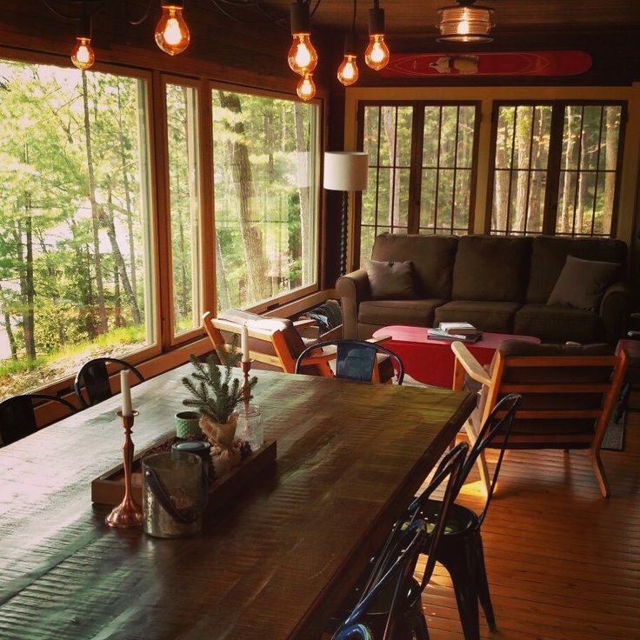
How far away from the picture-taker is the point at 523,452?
4.88 meters

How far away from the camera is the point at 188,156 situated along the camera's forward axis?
5.81 metres

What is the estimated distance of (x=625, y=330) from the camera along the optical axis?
7.29 metres

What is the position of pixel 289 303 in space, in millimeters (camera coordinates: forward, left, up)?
(7805, 294, 162)

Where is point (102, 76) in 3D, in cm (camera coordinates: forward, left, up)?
(479, 127, 142)

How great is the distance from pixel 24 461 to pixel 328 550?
3.55 feet

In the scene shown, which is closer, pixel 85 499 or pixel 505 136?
pixel 85 499

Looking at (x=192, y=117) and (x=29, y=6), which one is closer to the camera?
(x=29, y=6)

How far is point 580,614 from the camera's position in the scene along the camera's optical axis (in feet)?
10.4

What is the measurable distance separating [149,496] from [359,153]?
5.76 meters

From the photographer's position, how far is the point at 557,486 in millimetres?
4387

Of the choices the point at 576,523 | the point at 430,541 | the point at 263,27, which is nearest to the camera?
the point at 430,541

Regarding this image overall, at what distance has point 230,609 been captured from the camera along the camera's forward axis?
66.1 inches

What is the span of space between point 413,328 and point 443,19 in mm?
2808

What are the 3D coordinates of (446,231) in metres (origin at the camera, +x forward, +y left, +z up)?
(8.43, -1.30, 0.91)

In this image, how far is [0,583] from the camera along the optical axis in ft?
5.83

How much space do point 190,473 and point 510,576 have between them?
1.94 m

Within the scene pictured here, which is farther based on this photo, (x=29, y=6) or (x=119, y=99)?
(x=119, y=99)

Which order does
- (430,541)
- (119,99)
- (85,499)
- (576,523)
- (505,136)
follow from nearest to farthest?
(85,499) → (430,541) → (576,523) → (119,99) → (505,136)

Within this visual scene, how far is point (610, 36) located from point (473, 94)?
1337 mm

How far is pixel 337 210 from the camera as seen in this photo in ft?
28.8

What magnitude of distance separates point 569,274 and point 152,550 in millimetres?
5712

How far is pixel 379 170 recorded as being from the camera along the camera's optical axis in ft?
28.0
